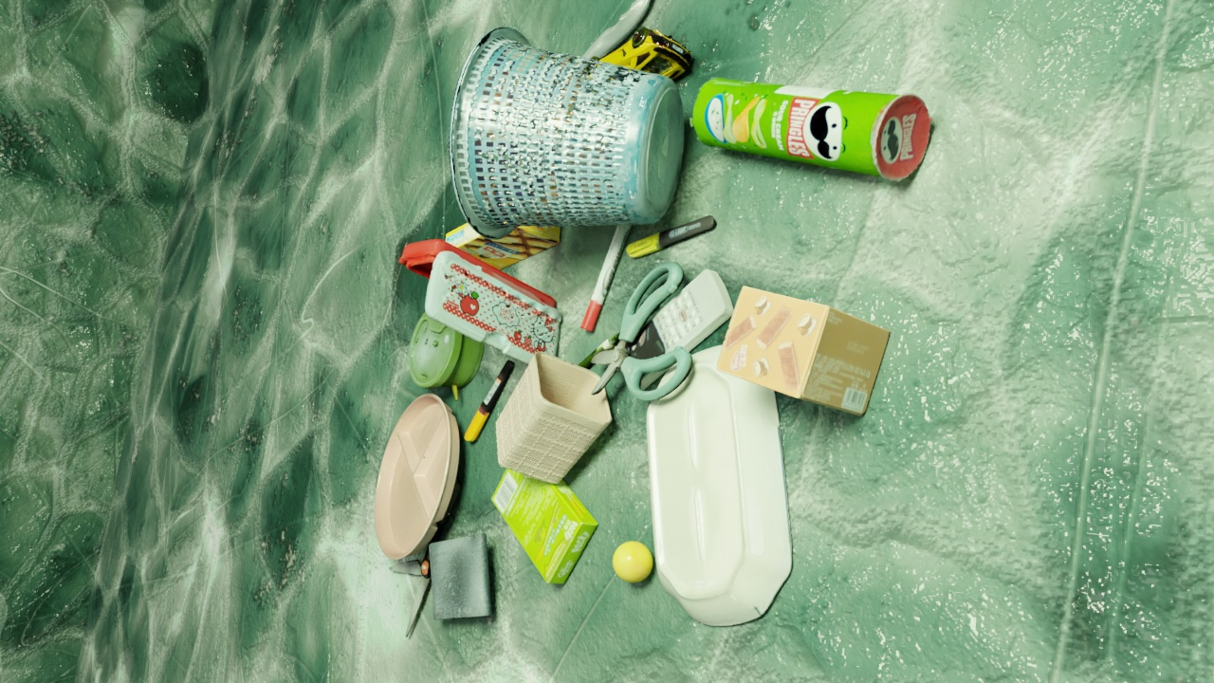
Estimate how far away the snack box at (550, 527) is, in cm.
100.2
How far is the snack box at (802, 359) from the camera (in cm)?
73.5
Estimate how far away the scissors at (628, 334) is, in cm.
90.7
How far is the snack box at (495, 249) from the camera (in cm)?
112.8
